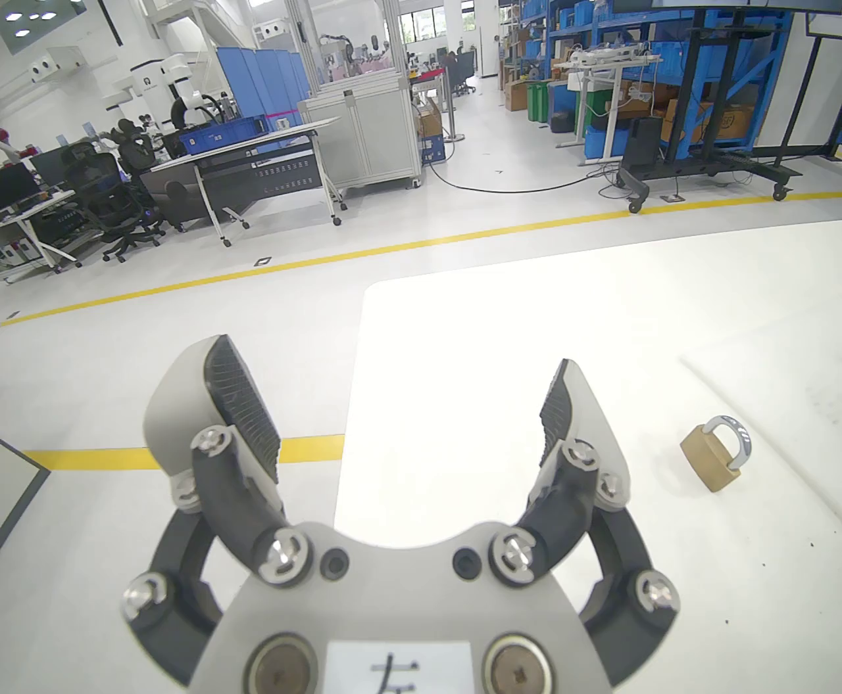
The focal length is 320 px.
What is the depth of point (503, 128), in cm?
414.3
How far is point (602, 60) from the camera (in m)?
2.233
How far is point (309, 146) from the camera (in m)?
2.500
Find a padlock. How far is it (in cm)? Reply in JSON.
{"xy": [714, 456], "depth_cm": 23.4}
